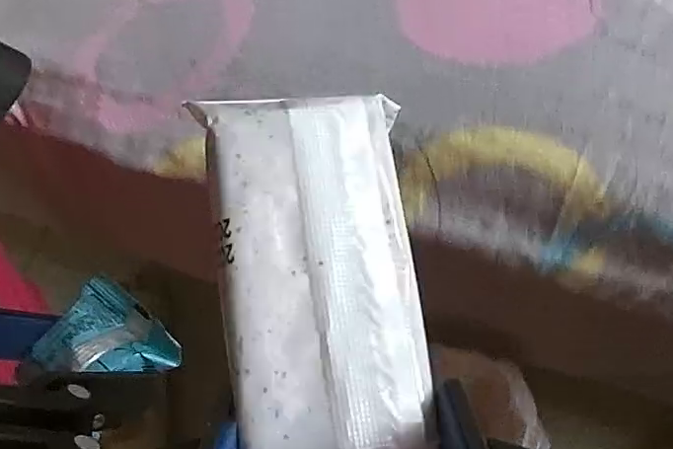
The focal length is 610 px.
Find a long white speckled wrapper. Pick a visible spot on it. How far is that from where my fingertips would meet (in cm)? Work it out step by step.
Where the fingertips would meet: at (351, 418), depth ~ 12.9 cm
Long white speckled wrapper: at (327, 345), depth ~ 10.8 cm
Ahead = object depth - fingertip depth = 10.8 - 12.9 = -2.1 cm
Right of the fingertips ~ -0.5 cm
Down from the fingertips ~ -2.0 cm
Straight-line distance = sqrt(ahead**2 + right**2 + down**2) = sqrt((-2.1)**2 + (-0.5)**2 + (-2.0)**2) = 2.9 cm
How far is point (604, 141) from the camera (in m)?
0.24
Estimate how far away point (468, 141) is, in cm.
25.4
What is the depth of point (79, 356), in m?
0.19
